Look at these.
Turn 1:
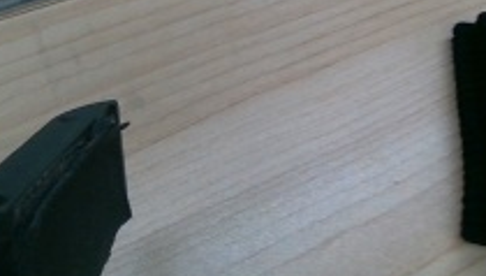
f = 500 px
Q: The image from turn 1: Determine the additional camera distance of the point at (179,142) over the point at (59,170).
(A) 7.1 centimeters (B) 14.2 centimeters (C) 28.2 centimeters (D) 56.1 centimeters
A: A
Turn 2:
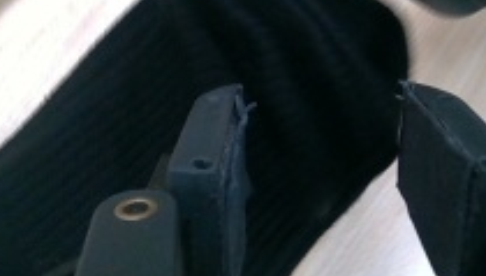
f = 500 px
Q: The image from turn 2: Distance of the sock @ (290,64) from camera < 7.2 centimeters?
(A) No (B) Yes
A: A
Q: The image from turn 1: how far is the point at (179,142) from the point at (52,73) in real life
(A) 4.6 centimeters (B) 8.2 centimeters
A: A
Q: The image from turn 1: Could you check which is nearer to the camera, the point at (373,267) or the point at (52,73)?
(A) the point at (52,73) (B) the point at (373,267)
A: B
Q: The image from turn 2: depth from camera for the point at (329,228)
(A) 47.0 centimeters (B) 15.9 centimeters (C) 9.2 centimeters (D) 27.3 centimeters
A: B
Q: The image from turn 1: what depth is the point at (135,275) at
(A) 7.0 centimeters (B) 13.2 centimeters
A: B
